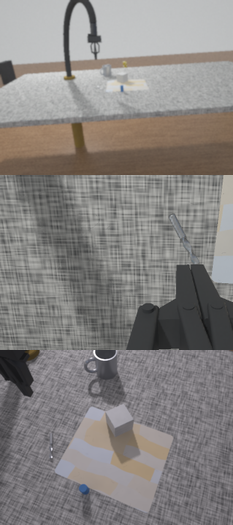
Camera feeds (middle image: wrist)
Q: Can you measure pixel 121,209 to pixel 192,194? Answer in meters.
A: 0.090 meters.
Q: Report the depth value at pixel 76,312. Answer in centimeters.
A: 38.4 centimeters.
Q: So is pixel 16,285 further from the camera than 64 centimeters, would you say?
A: No.
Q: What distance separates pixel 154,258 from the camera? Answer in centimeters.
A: 32.6 centimeters.
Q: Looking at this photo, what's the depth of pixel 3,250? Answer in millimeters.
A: 362 millimeters.
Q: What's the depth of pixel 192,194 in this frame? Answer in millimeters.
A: 281 millimeters.
